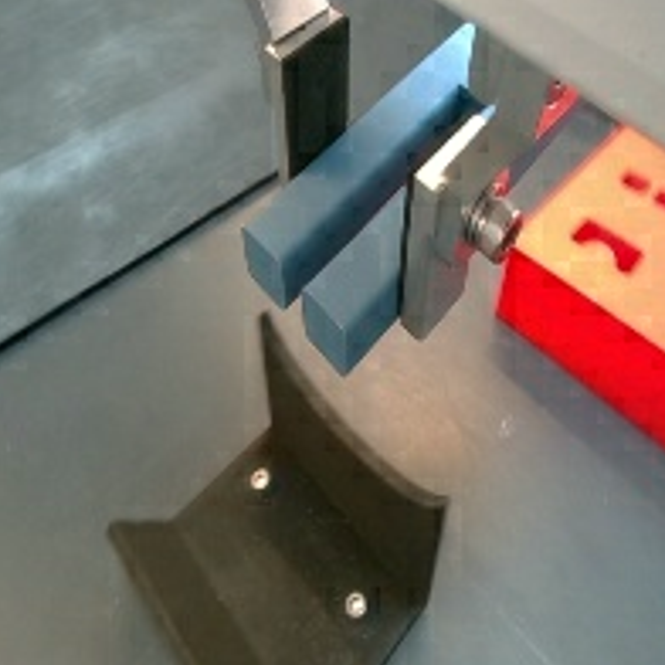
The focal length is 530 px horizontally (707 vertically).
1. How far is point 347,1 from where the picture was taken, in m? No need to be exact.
~0.54 metres
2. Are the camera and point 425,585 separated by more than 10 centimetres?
yes
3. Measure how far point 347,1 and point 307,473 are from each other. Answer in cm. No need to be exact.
~39 centimetres
